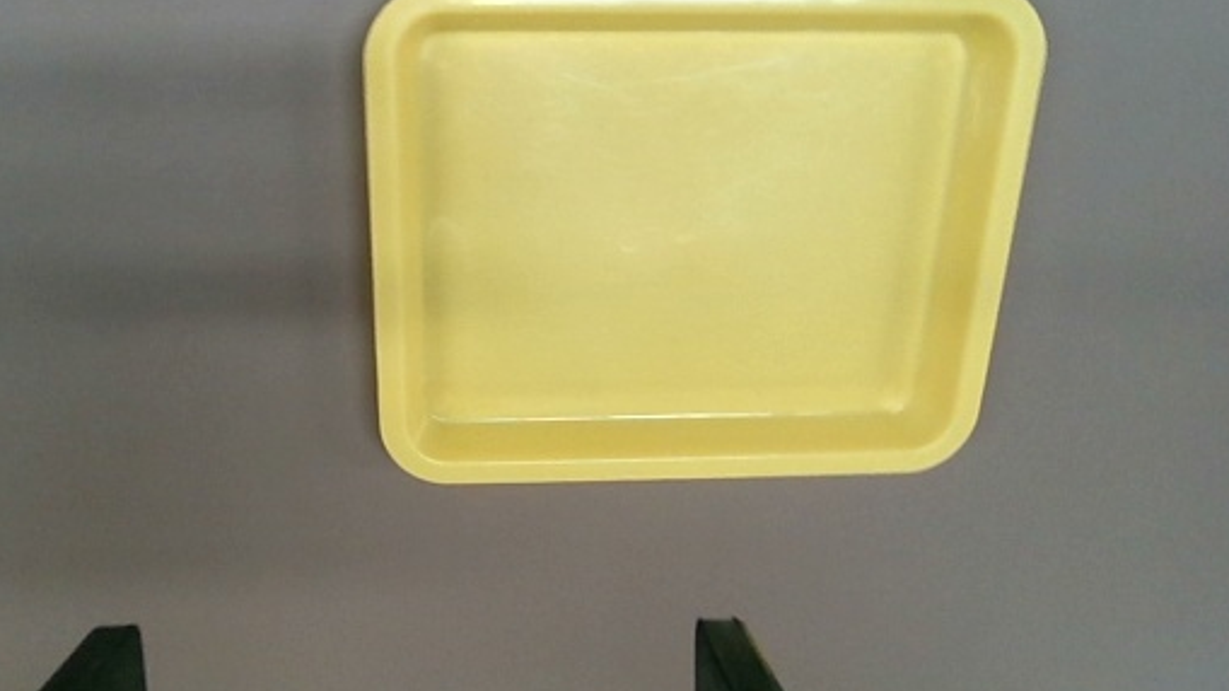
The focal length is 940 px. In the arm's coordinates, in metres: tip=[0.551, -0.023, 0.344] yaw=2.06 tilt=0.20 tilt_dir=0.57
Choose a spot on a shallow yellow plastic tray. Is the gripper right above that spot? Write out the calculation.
Shallow yellow plastic tray: at (406, 221)
Spot straight below the gripper: (444, 206)
Offset right in the picture ≈ -0.019 m
Offset up in the picture ≈ -0.002 m
Picture right, in the arm's axes = (cos(yaw), sin(yaw)) = (cos(2.06), sin(2.06)) = (-0.470, 0.883)
Picture up, in the arm's axes = (-sin(yaw), cos(yaw)) = (-0.883, -0.470)
Move = offset right · picture right + offset up · picture up = -0.019 · (-0.470, 0.883) + (-0.002) · (-0.883, -0.470) = (0.011, -0.016) m
Goal = tip + move = (0.551, -0.023) + (0.011, -0.016) = (0.562, -0.039) m
Length of the move = √(0.011² + (-0.016)²) = 0.019 m
Lined up (within 0.02 m)? 0.019 < 0.02, so yes
